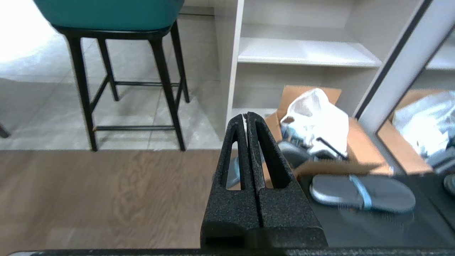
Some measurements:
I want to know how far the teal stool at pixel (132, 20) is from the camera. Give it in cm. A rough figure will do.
64 centimetres
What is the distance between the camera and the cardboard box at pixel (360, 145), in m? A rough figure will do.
0.86 metres
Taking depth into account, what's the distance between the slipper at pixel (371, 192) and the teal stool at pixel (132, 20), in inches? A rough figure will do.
32 inches
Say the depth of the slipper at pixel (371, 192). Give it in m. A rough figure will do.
0.62 metres
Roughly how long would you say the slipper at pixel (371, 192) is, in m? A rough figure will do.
0.28 metres
